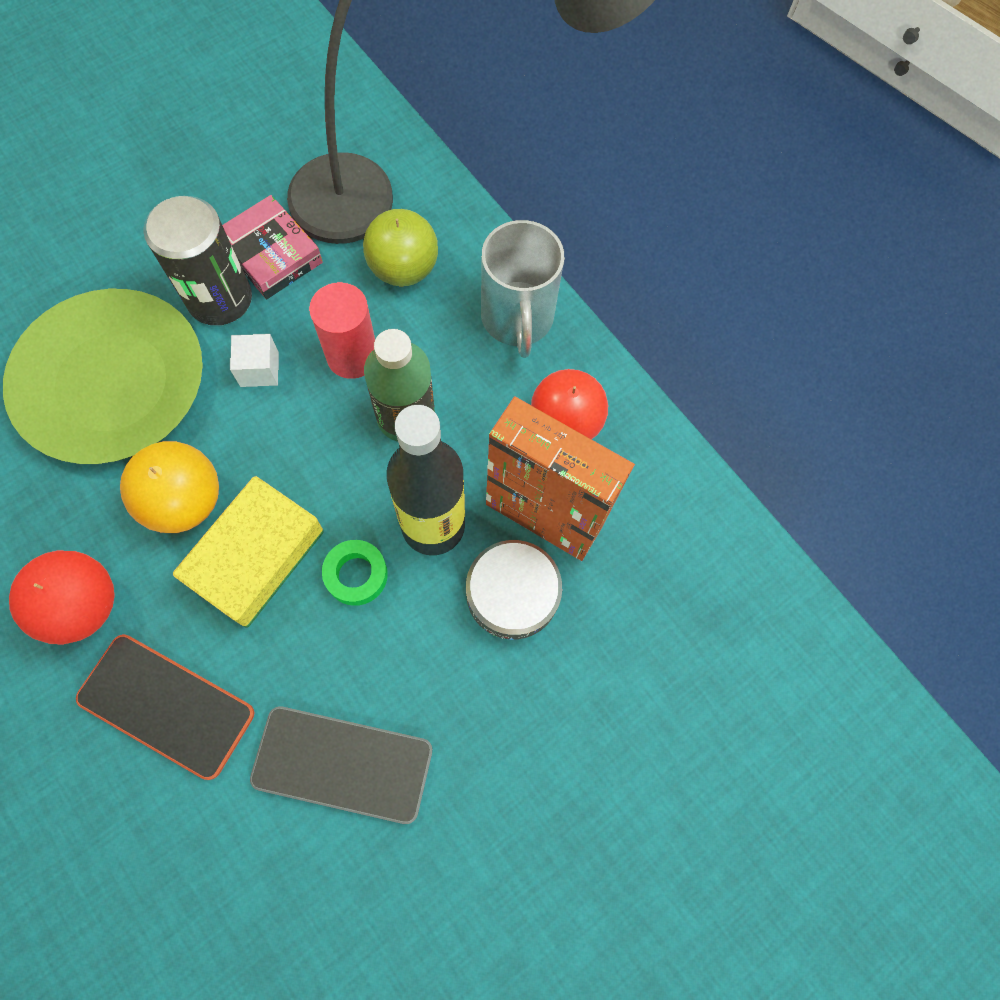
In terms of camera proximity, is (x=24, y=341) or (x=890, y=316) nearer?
(x=24, y=341)

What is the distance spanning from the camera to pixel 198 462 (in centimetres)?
72.1

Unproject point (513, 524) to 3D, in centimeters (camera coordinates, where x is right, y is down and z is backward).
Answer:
(1.3, 2.3, -77.6)

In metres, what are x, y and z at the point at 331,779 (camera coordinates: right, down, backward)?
(-0.141, 0.234, -0.691)

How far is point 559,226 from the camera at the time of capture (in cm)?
160.2

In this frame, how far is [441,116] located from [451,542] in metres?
1.244

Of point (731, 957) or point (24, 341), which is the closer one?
point (731, 957)

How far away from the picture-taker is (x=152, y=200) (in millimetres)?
877

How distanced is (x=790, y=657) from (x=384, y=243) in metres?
0.541

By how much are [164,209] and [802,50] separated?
61.65 inches

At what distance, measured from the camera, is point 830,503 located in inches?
56.60

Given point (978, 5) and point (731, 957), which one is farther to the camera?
point (978, 5)

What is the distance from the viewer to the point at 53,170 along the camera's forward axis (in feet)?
2.905

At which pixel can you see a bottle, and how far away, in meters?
[397, 378], 0.693 meters

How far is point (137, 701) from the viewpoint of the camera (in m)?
0.706

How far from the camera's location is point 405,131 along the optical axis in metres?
0.916

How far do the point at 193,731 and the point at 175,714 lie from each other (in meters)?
0.022

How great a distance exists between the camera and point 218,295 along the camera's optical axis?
2.569 ft
